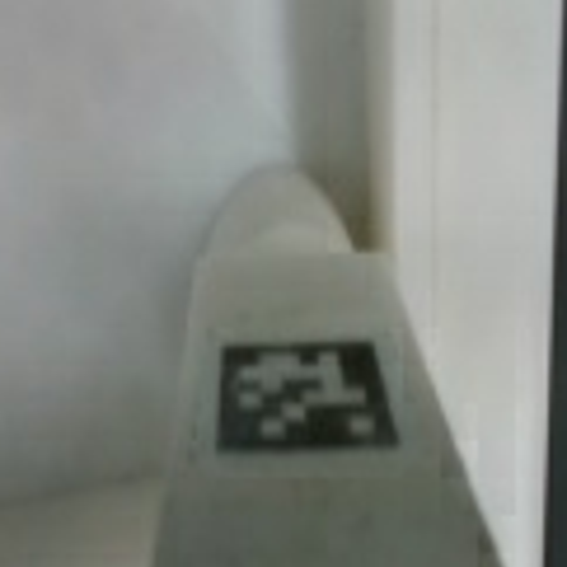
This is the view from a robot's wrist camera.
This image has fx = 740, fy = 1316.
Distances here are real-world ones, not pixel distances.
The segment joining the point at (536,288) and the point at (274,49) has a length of 55 mm.
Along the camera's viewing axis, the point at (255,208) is 137 mm out.
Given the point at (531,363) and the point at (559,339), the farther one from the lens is the point at (559,339).
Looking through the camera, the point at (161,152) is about 147 mm away.
